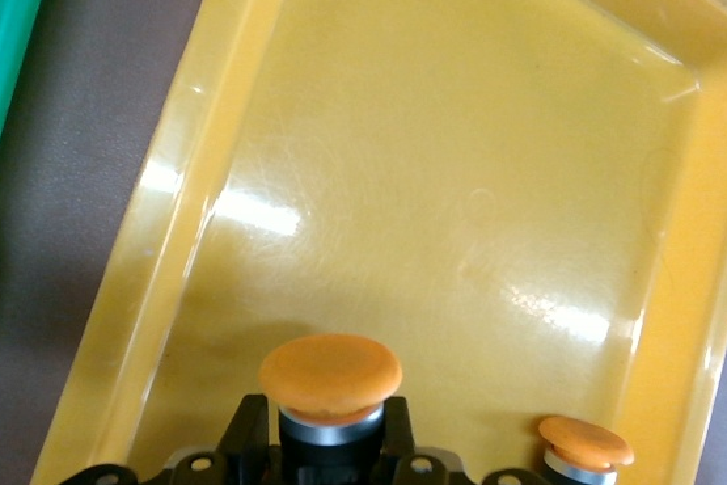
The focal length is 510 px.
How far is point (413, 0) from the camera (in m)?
0.215
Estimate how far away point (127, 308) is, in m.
0.153
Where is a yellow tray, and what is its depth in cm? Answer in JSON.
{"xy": [476, 148], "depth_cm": 22.6}
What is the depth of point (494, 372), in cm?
22.9
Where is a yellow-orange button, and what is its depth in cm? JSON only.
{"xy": [329, 378], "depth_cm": 14.0}
